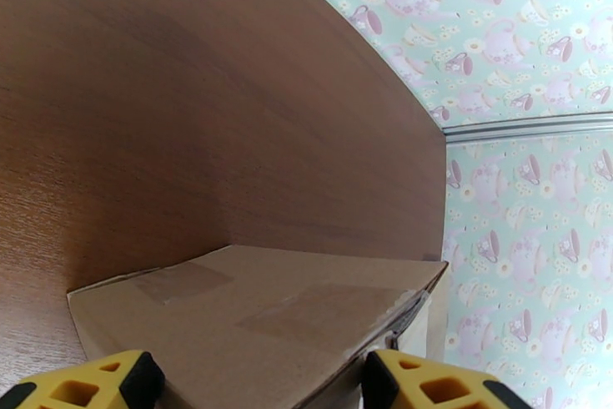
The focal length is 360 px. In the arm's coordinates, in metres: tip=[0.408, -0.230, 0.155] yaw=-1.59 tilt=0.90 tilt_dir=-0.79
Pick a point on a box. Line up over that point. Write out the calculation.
Box: at (257, 334)
Going straight down, the gripper lands at: (270, 364)
Gap right in the image ~ 0.014 m (measured in the arm's xy plane; from this camera angle, the point appears left of the landing spot)
Gap up in the image ~ 0.002 m
Image right, in the arm's axes = (cos(yaw), sin(yaw)) = (cos(-1.59), sin(-1.59)) = (-0.019, -1.000)
Image up, in the arm's axes = (-sin(yaw), cos(yaw)) = (1.000, -0.019)
Move = gap right * image right + gap up * image up = 0.014 * (-0.019, -1.000) + 0.002 * (1.000, -0.019) = (0.002, -0.014) m
Target = tip + move = (0.408, -0.230) + (0.002, -0.014) = (0.410, -0.244) m
Distance to move = sqrt(0.002**2 + (-0.014)**2) = 0.014 m
Lined up before moving (within 0.02 m)? 0.014 < 0.02, so yes
